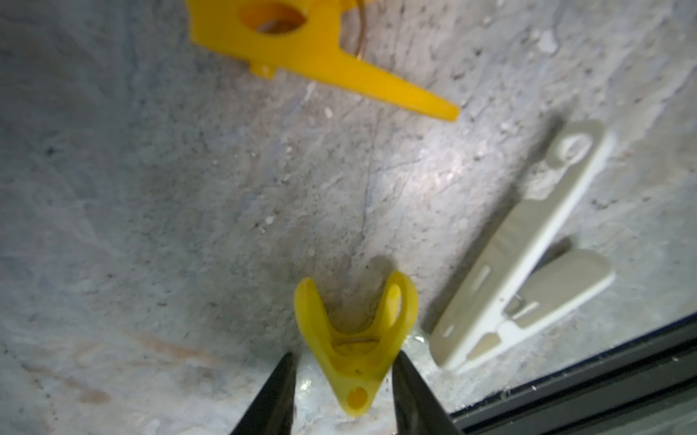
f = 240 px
Spin the picture a full turn in its own plane. Which side of the yellow plastic clothespin at [354, 339] is the cream-white plastic clothespin at [529, 263] on then, right or left? Format: JSON
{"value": "right"}

To push the yellow plastic clothespin at [354, 339] toward the cream-white plastic clothespin at [529, 263], which side of the yellow plastic clothespin at [354, 339] does my hand go on, right or left, from the camera's view? Format: JSON
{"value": "left"}

